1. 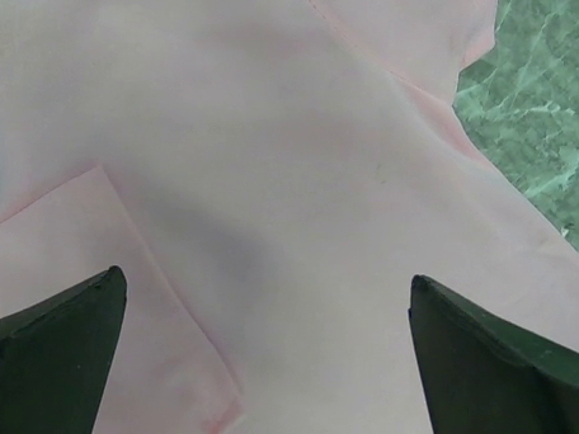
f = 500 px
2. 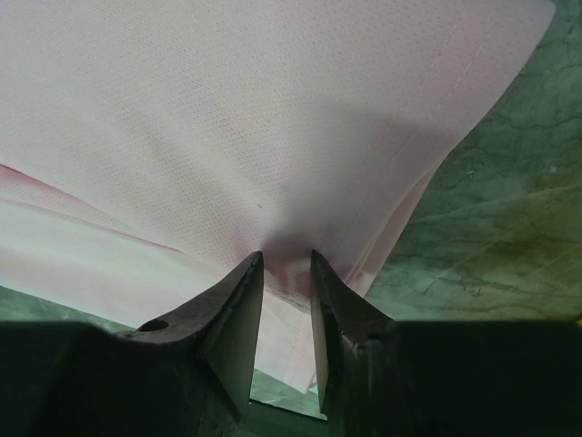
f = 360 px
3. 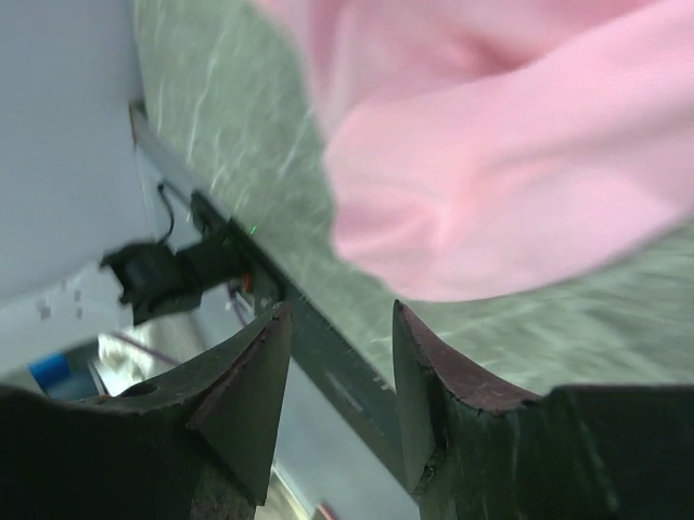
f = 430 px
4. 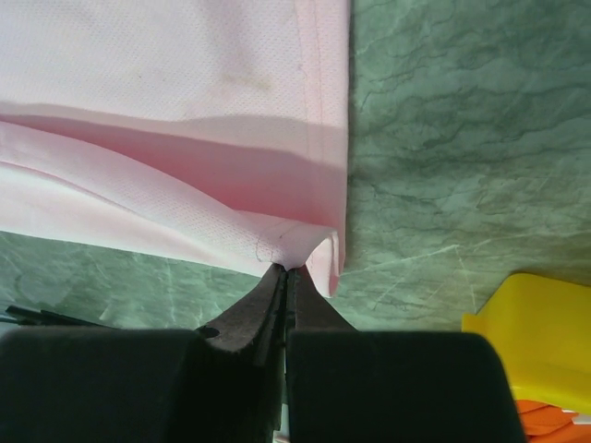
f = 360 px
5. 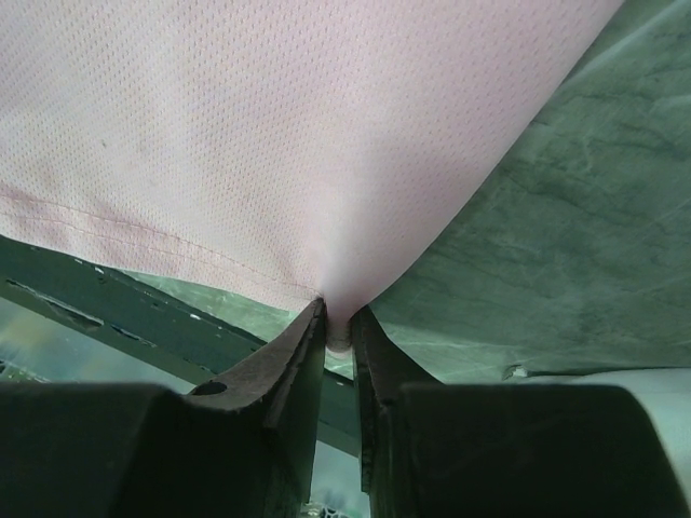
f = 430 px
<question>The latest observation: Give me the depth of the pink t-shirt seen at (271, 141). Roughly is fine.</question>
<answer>Somewhere near 0.10 m.</answer>
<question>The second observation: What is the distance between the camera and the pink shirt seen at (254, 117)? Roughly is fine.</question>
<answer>I'd estimate 0.12 m.</answer>
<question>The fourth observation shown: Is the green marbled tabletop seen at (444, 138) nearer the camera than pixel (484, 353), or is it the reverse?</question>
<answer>Pixel (484, 353) is the nearer one.</answer>
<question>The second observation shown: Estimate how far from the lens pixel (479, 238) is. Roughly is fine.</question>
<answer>Around 0.13 m.</answer>
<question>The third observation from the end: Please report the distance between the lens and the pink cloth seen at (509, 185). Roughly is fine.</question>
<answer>0.22 m from the camera.</answer>
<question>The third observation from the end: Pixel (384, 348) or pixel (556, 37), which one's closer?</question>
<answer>Pixel (556, 37) is in front.</answer>
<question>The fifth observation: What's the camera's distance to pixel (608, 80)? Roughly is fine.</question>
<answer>Maybe 0.07 m.</answer>
